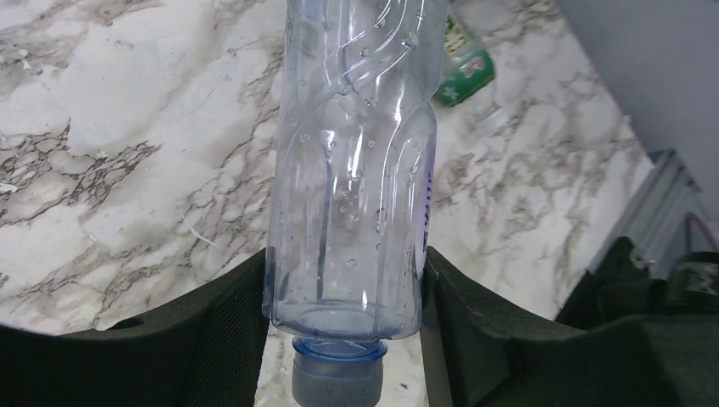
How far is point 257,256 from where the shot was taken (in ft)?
0.418

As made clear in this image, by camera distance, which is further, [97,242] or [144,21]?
[144,21]

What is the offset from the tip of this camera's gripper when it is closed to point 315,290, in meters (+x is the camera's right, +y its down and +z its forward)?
(-0.007, 0.006, -0.041)

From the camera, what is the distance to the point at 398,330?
11.0 centimetres

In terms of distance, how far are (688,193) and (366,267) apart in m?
0.714

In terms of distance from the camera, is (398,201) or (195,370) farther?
(398,201)

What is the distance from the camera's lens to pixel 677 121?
0.557m

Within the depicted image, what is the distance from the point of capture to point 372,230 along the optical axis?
0.108 meters

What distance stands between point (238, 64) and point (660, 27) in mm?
562

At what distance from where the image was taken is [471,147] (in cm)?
41.2

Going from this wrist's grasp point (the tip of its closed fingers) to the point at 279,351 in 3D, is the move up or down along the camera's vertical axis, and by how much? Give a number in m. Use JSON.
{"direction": "down", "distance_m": 0.094}

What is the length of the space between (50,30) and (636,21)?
674 mm

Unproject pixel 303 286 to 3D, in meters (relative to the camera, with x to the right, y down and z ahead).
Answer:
(-0.017, 0.023, 0.108)

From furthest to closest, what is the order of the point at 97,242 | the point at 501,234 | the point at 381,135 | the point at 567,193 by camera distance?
the point at 567,193
the point at 501,234
the point at 97,242
the point at 381,135

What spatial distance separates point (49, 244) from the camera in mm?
239

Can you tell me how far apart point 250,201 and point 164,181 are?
0.064 m

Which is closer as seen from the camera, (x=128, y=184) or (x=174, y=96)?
(x=128, y=184)

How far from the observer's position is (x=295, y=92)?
11.4 cm

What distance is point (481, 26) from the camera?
0.453 metres

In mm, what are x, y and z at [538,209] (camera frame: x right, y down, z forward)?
(211, 2, 439)

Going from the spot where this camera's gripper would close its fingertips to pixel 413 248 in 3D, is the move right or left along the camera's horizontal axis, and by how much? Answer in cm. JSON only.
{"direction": "right", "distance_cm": 2.3}

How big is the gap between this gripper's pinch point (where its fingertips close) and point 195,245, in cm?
17.4

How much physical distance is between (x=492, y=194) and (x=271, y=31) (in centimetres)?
28.2

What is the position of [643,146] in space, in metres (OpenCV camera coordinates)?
(0.464, -0.102, 0.603)

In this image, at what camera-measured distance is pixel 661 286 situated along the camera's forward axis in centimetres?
40.3

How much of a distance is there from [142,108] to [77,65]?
0.050m

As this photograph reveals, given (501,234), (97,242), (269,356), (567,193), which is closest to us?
(97,242)
